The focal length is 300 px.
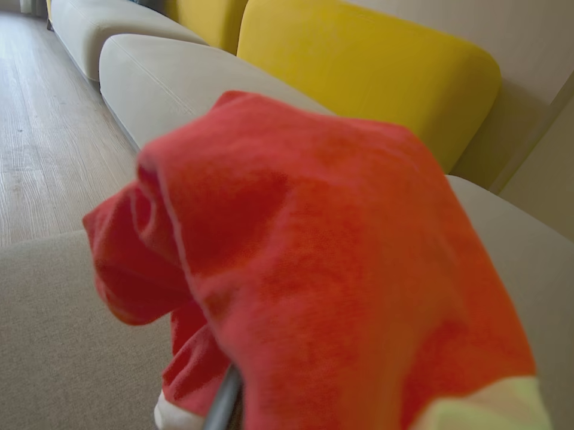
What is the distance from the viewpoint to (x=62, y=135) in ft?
3.52

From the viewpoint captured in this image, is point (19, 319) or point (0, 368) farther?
point (19, 319)

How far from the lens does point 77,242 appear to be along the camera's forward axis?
0.28 m

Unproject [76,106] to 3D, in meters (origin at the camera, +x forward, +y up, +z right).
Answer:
(1.283, 0.468, -0.904)

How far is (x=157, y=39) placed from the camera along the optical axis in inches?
42.83

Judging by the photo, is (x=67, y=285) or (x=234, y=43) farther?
(x=234, y=43)

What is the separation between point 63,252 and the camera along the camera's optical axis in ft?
0.87

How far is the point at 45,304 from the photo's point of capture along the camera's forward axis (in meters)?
0.22

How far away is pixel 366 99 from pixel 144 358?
917 mm

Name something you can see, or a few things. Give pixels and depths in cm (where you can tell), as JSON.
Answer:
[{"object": "yellow cushion", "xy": [364, 65], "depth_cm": 90.7}, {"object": "red garment", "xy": [322, 251]}]

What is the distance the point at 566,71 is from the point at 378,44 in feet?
1.72

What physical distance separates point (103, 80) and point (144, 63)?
1.273 feet

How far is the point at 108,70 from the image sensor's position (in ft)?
3.50

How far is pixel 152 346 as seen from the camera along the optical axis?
0.21 meters

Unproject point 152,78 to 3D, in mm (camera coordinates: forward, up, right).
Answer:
(807, 370, -363)

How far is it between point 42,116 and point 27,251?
48.02 inches

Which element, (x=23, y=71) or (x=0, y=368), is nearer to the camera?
(x=0, y=368)

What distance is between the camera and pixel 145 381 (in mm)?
190
